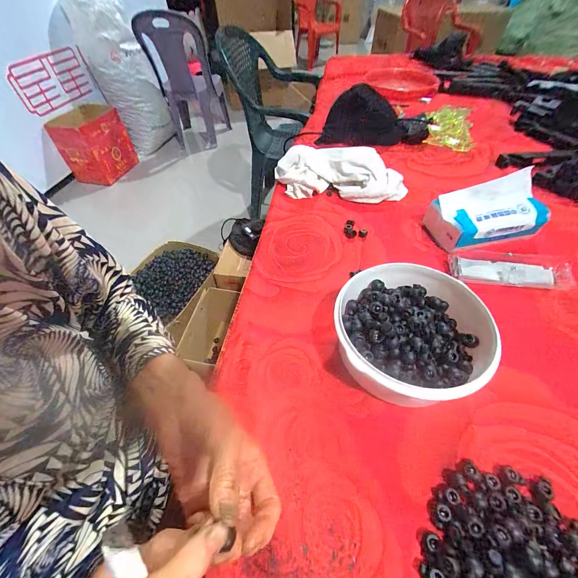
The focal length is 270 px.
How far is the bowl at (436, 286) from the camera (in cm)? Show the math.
Edges: (336, 335), (500, 336)
Physical span ≈ 19.1 cm
Span in the image = √((500 - 336)² + (336 - 335)²) = 164 px
Depth = focal length · physical span / span in the image = 270 · 19.1 / 164 = 31.4 cm
